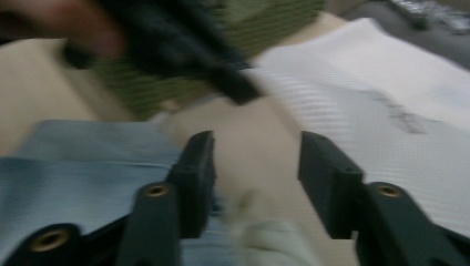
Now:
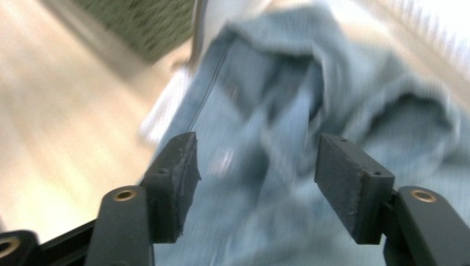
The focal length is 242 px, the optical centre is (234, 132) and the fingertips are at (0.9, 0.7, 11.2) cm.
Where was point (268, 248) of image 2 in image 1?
out of view
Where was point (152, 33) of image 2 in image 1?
[144, 98]
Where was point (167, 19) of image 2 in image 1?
[156, 89]
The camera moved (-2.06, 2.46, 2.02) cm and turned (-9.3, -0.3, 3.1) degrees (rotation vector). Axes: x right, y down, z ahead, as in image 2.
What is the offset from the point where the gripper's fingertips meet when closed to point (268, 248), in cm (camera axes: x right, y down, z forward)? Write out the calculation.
In image 1: out of view, so can't triangulate
Depth: about 15.9 cm
Right of the camera = (x - centre x) * depth / focal length = (268 - 234) * 15.9 / 242 = 2.2 cm
Down from the camera = (y - centre y) * depth / focal length = (248 - 132) * 15.9 / 242 = 7.6 cm
Offset = (right, down, depth) - fingertips = (2.2, 7.6, 15.9) - (0.9, 0.7, 11.2) = (1.3, 6.9, 4.7) cm
Between the fingers? no
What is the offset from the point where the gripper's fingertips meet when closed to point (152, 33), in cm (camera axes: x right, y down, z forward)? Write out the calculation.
In image 1: (144, 98)
Lens distortion: small
Without the rotation = (144, 98) rotated by (9.3, 0.3, -3.1) degrees = (139, 62)
Parallax in y = 62 - 33 = 29 px
Pixels from centre = 62 - 132 = -70 px
Depth = (focal length * move down - pixels from centre * move ahead) / parallax = (242 * 2.46 - (-70) * 2.02) / 29 = (595.32 - (-141.4)) / 29 = 736.72 / 29 = 25.4 cm
Right of the camera = (x - centre x) * depth / focal length = (152 - 234) * 25.4 / 242 = -8.6 cm
Down from the camera = (y - centre y) * depth / focal length = (33 - 132) * 25.4 / 242 = -10.4 cm
Offset = (right, down, depth) - fingertips = (-8.6, -10.4, 25.4) - (0.9, 0.7, 11.2) = (-9.5, -11.1, 14.2) cm
Between the fingers? no
